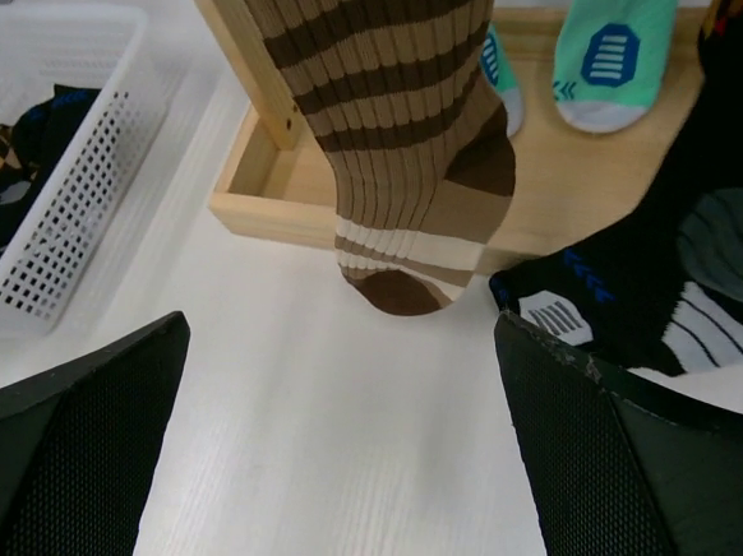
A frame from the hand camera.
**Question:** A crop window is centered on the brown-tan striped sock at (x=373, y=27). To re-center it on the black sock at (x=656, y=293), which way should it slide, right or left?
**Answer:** right

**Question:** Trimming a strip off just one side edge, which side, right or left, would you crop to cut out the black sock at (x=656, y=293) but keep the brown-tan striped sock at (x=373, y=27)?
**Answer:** right

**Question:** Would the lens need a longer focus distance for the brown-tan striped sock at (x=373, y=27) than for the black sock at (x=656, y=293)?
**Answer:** no

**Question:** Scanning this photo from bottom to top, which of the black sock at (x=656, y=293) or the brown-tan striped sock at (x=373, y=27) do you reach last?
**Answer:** the brown-tan striped sock

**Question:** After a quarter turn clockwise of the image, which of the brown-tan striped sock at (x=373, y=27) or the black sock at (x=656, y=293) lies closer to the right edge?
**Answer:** the brown-tan striped sock

